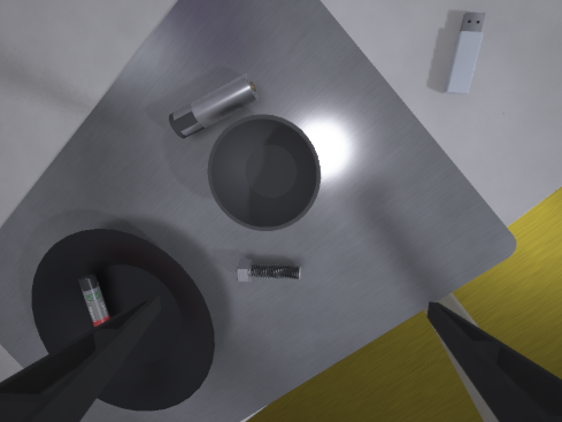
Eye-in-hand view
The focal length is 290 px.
From this vantage point, how far off is the bolt @ [266, 270]?
Options: 0.499 metres | 1.991 metres | 0.250 metres | 0.997 metres
Answer: 0.250 metres
Judging by depth only, is the plug @ [464, 54] nearer to the viewer than pixel [30, 207]?
Options: Yes | No
Answer: Yes
What's the distance to the bowl @ [264, 173] from the camera position?
Options: 0.114 metres | 0.078 metres | 0.165 metres | 0.241 metres
Answer: 0.241 metres
Which lies at a shorter distance from the camera: pixel [61, 227] or the battery @ [214, 106]?
Options: pixel [61, 227] | the battery @ [214, 106]
Answer: the battery @ [214, 106]
For my depth test, please say which of pixel [495, 244] and the plate @ [122, 283] is the farther object.
Options: the plate @ [122, 283] | pixel [495, 244]
Answer: the plate @ [122, 283]
If you stretched a string from the plug @ [464, 54] straight to the bolt @ [266, 270], how long would it be?
Options: 0.214 metres | 0.105 metres | 0.436 metres
Answer: 0.214 metres
What's the length of the vector from the battery @ [214, 106] to the bowl @ [264, 173]?
Options: 0.093 metres | 0.064 metres
Answer: 0.064 metres
